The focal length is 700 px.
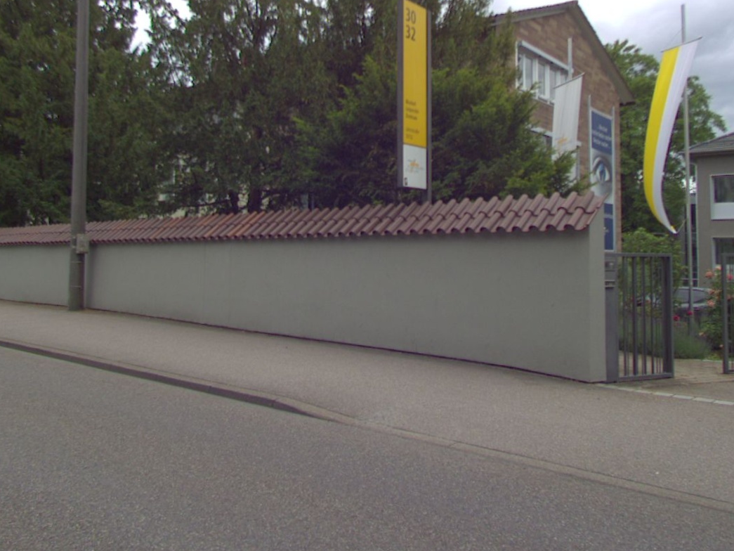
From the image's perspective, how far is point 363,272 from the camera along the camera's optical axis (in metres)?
10.2

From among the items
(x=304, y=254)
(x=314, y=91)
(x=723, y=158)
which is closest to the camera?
(x=304, y=254)

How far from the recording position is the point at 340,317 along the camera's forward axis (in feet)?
34.2

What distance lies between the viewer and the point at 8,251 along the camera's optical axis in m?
17.9

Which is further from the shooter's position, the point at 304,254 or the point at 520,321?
the point at 304,254

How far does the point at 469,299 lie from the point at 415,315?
2.88ft

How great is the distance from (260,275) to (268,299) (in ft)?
1.38

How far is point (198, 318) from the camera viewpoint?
1262cm

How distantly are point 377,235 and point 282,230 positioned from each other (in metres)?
2.02

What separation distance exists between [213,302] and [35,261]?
720cm

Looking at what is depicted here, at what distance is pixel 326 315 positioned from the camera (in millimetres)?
10612

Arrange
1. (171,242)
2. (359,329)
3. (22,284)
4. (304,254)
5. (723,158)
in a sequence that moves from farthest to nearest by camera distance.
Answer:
(723,158) → (22,284) → (171,242) → (304,254) → (359,329)

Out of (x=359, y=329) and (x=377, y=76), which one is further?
(x=377, y=76)

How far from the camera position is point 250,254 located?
38.4 feet

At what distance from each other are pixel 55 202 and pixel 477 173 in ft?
60.1

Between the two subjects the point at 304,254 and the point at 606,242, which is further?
the point at 304,254

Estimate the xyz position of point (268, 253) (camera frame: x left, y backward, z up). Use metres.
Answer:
(1.61, -11.42, 0.36)

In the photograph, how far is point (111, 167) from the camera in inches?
807

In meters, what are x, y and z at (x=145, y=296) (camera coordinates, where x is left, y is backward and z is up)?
(4.37, -13.75, -0.40)

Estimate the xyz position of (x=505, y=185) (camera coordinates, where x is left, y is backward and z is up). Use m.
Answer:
(-2.03, -10.27, 1.28)

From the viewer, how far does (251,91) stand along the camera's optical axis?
50.7 feet

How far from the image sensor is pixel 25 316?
14.7 m

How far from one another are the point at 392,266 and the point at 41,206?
14.3 meters
